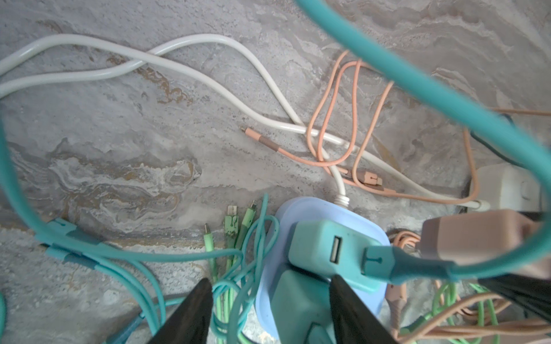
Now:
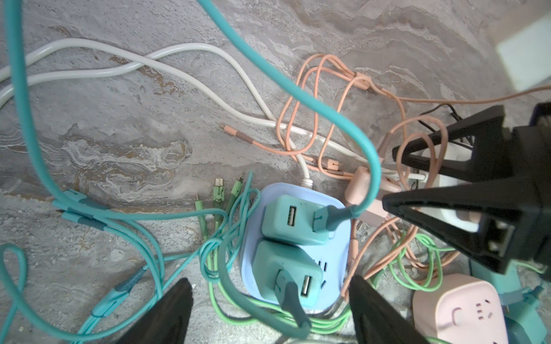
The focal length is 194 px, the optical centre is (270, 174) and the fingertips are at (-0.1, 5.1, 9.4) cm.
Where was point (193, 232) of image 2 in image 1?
[201, 270]
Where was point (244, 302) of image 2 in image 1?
out of view
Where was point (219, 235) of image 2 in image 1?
[230, 276]
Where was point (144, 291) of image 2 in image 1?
[142, 340]
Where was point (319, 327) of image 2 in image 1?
out of view
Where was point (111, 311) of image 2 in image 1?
out of view
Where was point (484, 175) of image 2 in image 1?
out of view
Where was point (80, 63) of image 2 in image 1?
[72, 65]
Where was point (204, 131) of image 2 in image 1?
[215, 147]
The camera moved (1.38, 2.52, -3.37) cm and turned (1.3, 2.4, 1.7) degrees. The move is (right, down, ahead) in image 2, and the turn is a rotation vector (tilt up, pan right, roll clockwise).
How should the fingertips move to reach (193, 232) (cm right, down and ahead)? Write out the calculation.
Match in image 1: (201, 270)
Lens distortion: small
Without the rotation = (201, 270) rotated by (-1.3, -2.4, -1.7) degrees = (194, 279)
Parallax in y = 279 - 232 = 47 px
Pixels from centre = 279 - 174 = 105 px
Depth = (focal length × move down - pixels from centre × move ahead) / parallax = (194 × 2.52 - 105 × (-3.37)) / 47 = (488.88 - (-353.85)) / 47 = 842.73 / 47 = 17.9 cm
Right of the camera ≈ -7.1 cm
Down from the camera ≈ 5.0 cm
Offset = (right, down, depth) - fingertips = (-7.1, 5.0, 17.9) - (-0.1, 5.1, 9.4) = (-7.0, -0.1, 8.5) cm
Is that point where the fingertips would close? no
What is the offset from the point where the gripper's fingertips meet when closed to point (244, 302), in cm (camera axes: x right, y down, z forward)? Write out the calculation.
Match in image 1: out of view, so can't triangulate
Depth by eye ≈ 9.9 cm
Right of the camera ≈ -1.4 cm
Down from the camera ≈ 6.1 cm
Offset = (right, down, depth) - fingertips = (-1.4, 6.1, 9.9) - (-0.1, 5.1, 9.4) = (-1.3, 1.0, 0.5) cm
Is that point where the fingertips would close? maybe
